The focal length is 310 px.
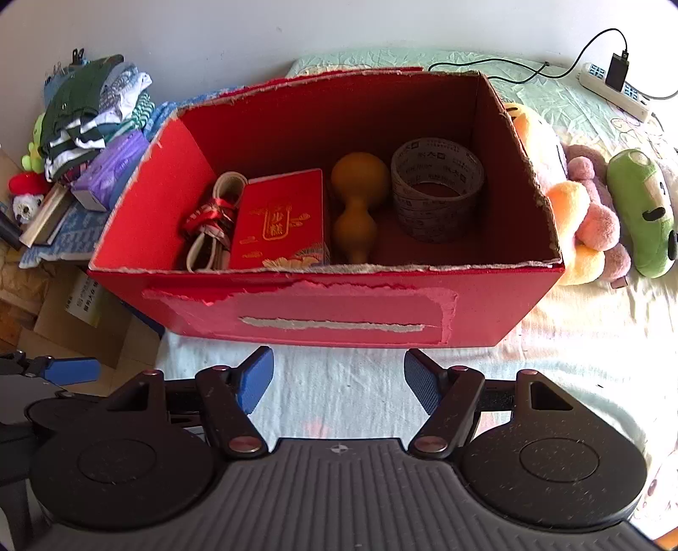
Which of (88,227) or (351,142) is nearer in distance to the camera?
(351,142)

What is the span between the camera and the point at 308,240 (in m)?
0.248

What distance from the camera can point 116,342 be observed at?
3.679 feet

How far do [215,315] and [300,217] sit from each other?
10.9 centimetres

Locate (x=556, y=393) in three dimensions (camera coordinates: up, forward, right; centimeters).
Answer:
(-3.5, 7.0, 6.2)

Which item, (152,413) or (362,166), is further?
(362,166)

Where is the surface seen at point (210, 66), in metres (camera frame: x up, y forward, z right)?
(0.481, 0.574, -0.304)

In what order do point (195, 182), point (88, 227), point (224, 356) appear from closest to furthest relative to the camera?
point (224, 356) → point (195, 182) → point (88, 227)

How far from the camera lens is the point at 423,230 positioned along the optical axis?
26.7 centimetres

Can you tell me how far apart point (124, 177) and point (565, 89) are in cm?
79.5

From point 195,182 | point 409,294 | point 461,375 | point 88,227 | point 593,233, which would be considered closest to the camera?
point 461,375

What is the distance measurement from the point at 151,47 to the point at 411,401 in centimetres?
86.4

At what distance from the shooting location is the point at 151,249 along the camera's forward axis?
23.7 centimetres

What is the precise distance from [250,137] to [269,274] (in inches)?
8.26

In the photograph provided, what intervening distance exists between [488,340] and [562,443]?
18.0 cm

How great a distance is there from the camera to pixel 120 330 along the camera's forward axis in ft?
3.741

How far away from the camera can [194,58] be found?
55.2 cm

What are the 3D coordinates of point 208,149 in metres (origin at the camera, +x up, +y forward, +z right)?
(0.134, 0.304, -0.144)

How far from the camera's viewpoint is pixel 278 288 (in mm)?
149

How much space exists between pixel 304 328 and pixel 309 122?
190 mm

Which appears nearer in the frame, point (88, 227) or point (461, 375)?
point (461, 375)

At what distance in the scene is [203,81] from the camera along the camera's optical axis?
2.008 ft

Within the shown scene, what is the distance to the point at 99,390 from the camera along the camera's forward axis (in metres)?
1.046
